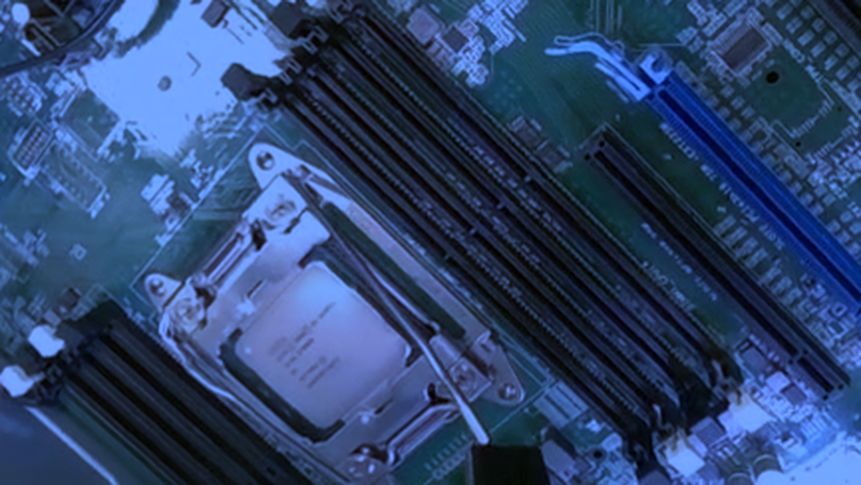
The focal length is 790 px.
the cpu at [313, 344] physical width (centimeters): 4.1
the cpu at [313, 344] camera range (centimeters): 22.3
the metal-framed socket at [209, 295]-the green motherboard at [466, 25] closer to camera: green motherboard
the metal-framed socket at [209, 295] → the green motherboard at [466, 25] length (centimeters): 10.8
